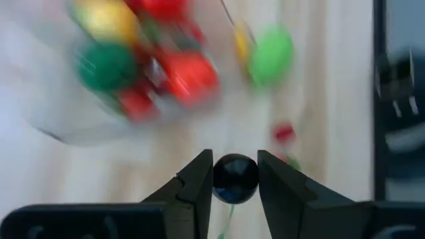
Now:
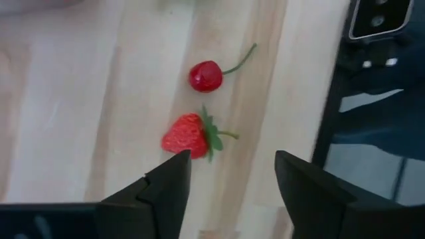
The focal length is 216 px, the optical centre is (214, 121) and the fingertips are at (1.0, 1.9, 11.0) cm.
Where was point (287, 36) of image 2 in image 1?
[332, 104]
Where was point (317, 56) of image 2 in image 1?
[357, 114]
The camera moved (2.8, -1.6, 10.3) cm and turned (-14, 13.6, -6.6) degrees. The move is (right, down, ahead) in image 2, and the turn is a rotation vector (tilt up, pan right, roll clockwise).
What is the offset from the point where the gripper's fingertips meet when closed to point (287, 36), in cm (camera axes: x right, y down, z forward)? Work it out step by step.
Match in image 1: (332, 104)
Lens distortion: too large to triangulate
Estimated depth ~ 18.4 cm
Right of the camera = (x - centre x) * depth / focal length = (287 - 214) * 18.4 / 216 = 6.2 cm
Down from the camera = (y - centre y) * depth / focal length = (36 - 121) * 18.4 / 216 = -7.2 cm
From the fingertips = (right, down, depth) - fingertips = (6.2, -7.2, 18.4) - (1.0, 1.9, 11.0) = (5.2, -9.1, 7.4) cm
Between the fingers? no
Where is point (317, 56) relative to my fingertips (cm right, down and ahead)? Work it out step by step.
Match in image 1: (357, 114)
Lens distortion: too large to triangulate
Estimated depth ~ 19.7 cm
Right of the camera = (x - centre x) * depth / focal length = (317 - 214) * 19.7 / 216 = 9.4 cm
Down from the camera = (y - centre y) * depth / focal length = (56 - 121) * 19.7 / 216 = -5.9 cm
From the fingertips = (right, down, depth) - fingertips = (9.4, -5.9, 19.7) - (1.0, 1.9, 11.0) = (8.4, -7.8, 8.7) cm
Between the fingers? no
